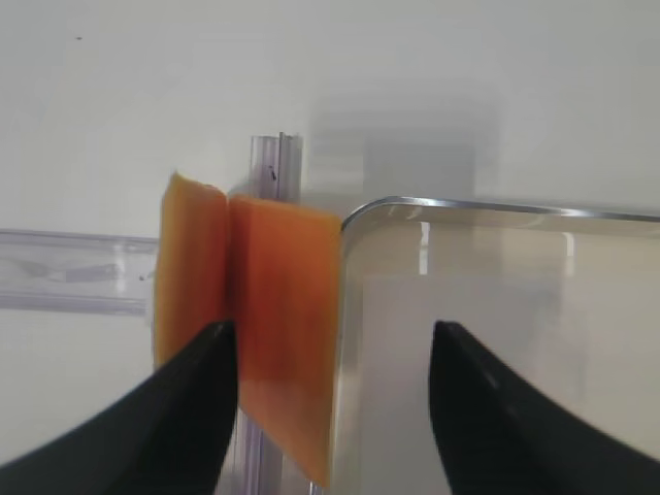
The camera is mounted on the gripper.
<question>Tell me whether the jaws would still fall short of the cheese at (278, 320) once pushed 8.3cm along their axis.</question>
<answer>No</answer>
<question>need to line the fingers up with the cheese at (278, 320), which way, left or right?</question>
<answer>Left</answer>
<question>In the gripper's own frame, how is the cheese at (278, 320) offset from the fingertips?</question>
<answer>Left: 1.8cm, down: 2.3cm, forward: 4.6cm</answer>
